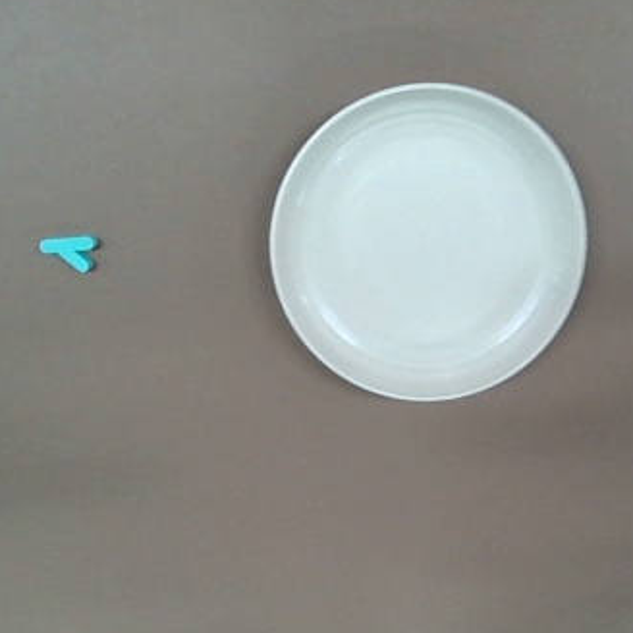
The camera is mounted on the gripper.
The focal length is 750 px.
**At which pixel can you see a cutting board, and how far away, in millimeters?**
I don't see any cutting board in this image.

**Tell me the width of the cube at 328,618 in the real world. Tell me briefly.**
I don't see the cube anywhere in the frame.

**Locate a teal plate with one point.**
This image doesn't seem to have a teal plate in it.

**Point to a beige plate.**
427,240

